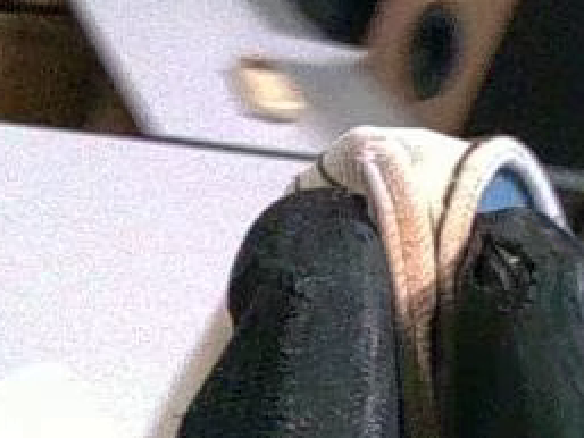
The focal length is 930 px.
The nearer to the camera, of the surface at (326, 298) and the surface at (221, 57), is the surface at (326, 298).
In this image, the depth of the surface at (319, 430) is roughly 6 centimeters.
Comparing the surface at (153, 85) and the surface at (282, 309), the smaller distance from the camera belongs to the surface at (282, 309).
The surface at (466, 221) appears at a camera distance of 9 centimeters.
The surface at (339, 87) is at a depth of 105 centimeters.
Straight-line distance, the surface at (466, 221) to the surface at (319, 430): 3 centimeters.
The straight-line distance between the surface at (153, 85) and the surface at (339, 87) is 23 centimeters.
